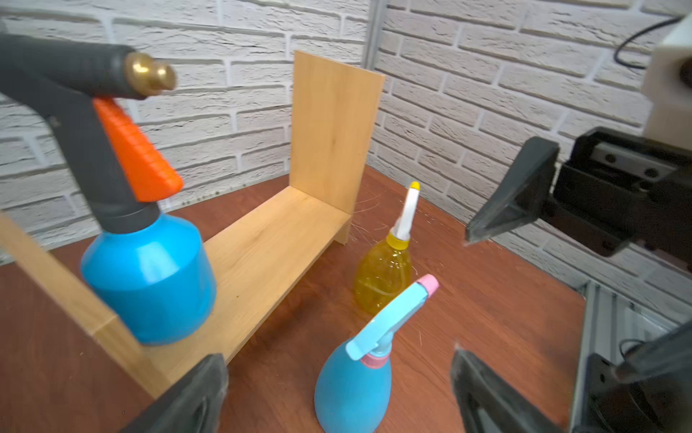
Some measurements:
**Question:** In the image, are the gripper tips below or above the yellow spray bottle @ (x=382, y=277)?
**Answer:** below

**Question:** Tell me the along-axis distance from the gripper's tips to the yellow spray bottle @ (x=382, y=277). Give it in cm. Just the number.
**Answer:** 23.6

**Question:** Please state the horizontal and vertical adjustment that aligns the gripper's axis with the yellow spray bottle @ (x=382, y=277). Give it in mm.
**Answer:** right 64, down 150

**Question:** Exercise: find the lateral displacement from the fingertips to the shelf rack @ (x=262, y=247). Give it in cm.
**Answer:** left 11.9

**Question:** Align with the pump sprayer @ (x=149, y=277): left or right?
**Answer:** left

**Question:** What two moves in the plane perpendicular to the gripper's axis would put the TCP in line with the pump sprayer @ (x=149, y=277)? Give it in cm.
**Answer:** left 15.6, down 3.8

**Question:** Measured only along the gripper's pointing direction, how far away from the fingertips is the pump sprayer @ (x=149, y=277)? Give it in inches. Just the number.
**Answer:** 3.8

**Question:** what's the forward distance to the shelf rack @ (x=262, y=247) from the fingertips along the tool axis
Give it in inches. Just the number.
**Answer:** 9.9

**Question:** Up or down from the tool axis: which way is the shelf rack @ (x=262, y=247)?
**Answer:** down

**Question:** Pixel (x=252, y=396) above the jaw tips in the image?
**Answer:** no

